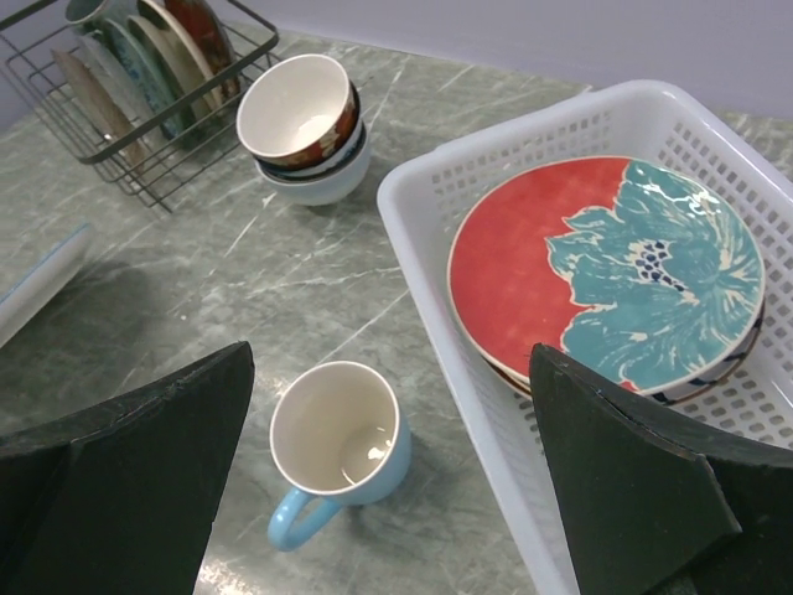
Q: If fog creeps into the image from the top edge, which of the teal flower near (662, 269) or the light blue mug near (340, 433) is swallowed first?
A: the teal flower
Q: If the teal flower near (662, 269) stays put and the light blue mug is nudged sideways toward it, is the light blue mug nudged left or right?
A: right
